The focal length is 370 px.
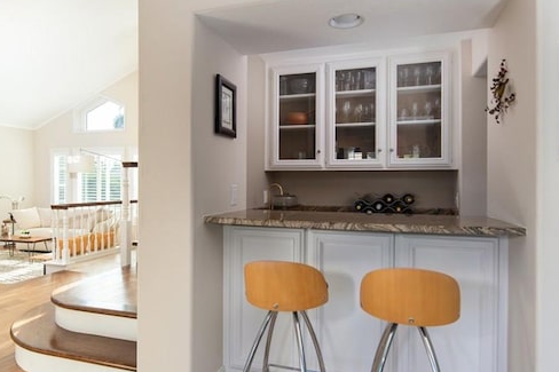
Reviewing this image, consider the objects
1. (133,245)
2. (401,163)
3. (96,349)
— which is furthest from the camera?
(133,245)

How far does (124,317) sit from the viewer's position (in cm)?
255

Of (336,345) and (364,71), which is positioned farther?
(364,71)

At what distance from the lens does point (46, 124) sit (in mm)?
8061

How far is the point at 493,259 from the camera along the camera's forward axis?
194cm

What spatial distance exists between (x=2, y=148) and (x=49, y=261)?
3852 millimetres

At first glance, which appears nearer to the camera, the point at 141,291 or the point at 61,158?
the point at 141,291

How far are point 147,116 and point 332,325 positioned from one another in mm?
1595

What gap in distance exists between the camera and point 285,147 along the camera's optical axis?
132 inches

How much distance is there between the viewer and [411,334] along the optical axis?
206cm

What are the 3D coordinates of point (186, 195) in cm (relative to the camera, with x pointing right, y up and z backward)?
(-51, -5, -201)

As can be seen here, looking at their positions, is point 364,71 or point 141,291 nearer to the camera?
point 141,291

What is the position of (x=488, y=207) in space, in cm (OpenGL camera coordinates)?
(123, -13, -228)

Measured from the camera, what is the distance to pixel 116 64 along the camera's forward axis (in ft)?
22.6

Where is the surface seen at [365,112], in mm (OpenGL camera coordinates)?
(737, 628, -3249)

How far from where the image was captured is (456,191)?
3309 mm

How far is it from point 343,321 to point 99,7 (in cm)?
504

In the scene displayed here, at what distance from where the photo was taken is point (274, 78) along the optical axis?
332 centimetres

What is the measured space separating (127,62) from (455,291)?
278 inches

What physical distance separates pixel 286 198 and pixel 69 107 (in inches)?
258

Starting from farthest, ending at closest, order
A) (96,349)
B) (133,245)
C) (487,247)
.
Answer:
(133,245)
(96,349)
(487,247)

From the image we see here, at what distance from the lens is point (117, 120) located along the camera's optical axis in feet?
25.2

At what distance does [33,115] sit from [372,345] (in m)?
8.25
